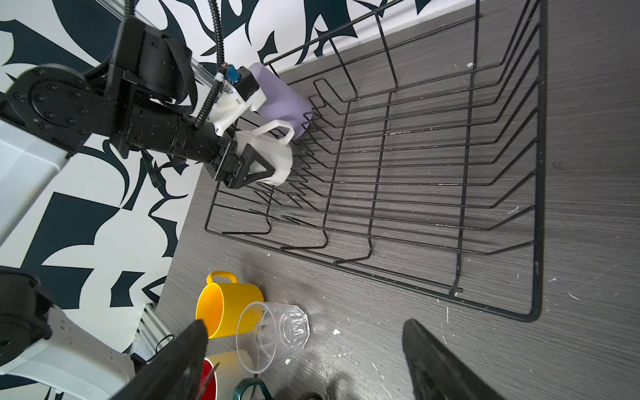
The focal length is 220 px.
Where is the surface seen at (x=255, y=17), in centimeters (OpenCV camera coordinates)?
(-12.2, -39.9, 52.0)

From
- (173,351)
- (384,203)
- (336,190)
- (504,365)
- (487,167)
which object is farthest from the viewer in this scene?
(336,190)

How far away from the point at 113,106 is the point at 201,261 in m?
0.426

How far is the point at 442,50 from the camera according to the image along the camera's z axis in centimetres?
35.7

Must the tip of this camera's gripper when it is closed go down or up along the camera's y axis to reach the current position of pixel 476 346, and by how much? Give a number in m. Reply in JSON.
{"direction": "down", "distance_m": 0.097}

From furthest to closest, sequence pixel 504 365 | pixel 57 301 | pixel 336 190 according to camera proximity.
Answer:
pixel 57 301
pixel 336 190
pixel 504 365

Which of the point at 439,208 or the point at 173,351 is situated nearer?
the point at 173,351

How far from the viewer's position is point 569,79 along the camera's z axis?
10.12 inches

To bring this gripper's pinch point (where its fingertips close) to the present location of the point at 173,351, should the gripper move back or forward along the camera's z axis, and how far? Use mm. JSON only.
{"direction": "back", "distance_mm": 28}

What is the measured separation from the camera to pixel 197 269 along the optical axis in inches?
22.95

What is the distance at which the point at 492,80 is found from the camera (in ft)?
0.991

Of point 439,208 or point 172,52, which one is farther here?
point 439,208

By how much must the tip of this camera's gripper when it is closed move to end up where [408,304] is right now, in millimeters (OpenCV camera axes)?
(131, 74, 195)

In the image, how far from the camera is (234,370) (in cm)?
36.4

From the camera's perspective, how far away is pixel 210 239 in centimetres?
58.4

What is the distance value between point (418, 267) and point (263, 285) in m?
0.287

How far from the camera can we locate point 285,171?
39.3 centimetres

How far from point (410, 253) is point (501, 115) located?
19.8 cm

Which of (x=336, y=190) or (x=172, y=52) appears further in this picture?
(x=336, y=190)

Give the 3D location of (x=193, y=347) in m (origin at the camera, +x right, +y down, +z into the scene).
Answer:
(-0.037, 0.044, 0.073)

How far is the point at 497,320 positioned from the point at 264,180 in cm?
34.5

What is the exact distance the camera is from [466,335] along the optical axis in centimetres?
25.1

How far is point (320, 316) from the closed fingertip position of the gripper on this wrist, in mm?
290

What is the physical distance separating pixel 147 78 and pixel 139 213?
1.743 feet

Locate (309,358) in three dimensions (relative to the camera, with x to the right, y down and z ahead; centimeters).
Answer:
(0.2, 22.9, 35.2)

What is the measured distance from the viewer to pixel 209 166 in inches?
13.17

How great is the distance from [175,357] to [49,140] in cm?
28.5
